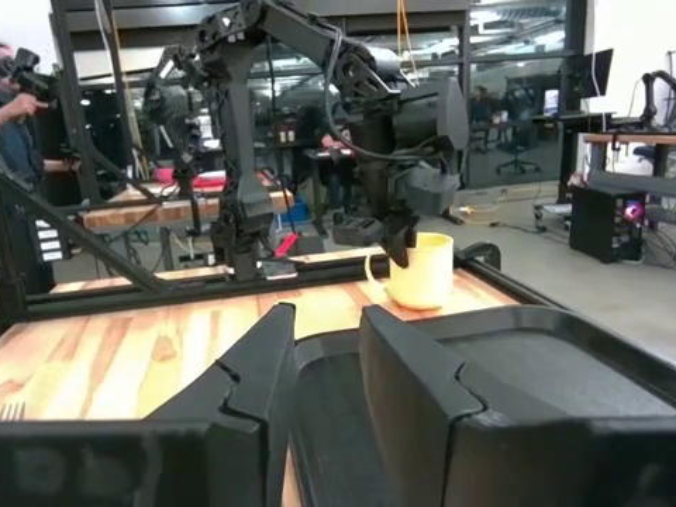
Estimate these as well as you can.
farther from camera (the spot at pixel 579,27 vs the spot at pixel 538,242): the spot at pixel 579,27
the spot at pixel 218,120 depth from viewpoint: 0.7 m
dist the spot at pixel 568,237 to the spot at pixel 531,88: 1.7 m
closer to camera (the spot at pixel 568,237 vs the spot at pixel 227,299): the spot at pixel 227,299
